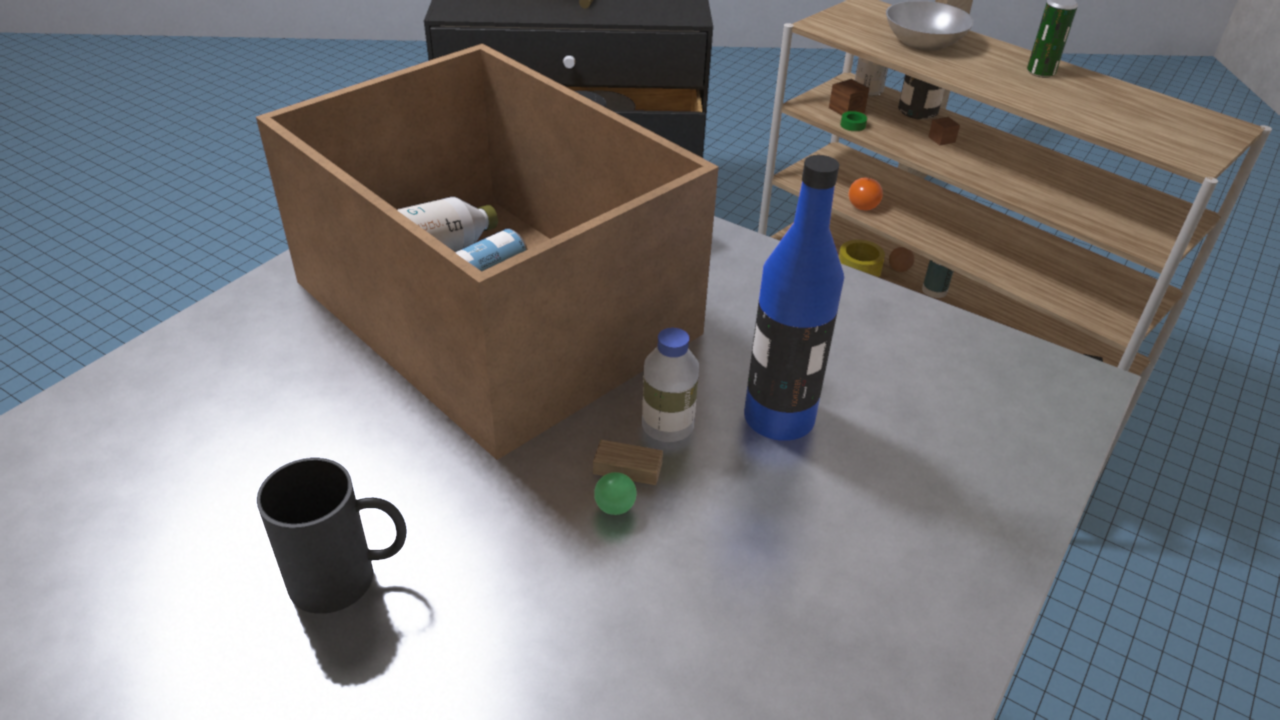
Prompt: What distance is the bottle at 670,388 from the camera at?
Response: 0.949 meters.

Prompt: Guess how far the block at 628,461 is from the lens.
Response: 0.948 meters.

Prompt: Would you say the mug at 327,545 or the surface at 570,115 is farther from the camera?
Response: The surface at 570,115.

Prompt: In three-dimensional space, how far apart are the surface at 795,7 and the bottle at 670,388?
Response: 3.374 meters.

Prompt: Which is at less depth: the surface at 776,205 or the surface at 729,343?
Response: The surface at 729,343.

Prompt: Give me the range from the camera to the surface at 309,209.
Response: 1.047 meters.

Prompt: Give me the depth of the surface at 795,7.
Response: 3.933 meters.

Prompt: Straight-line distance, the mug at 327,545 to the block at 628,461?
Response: 0.297 meters.

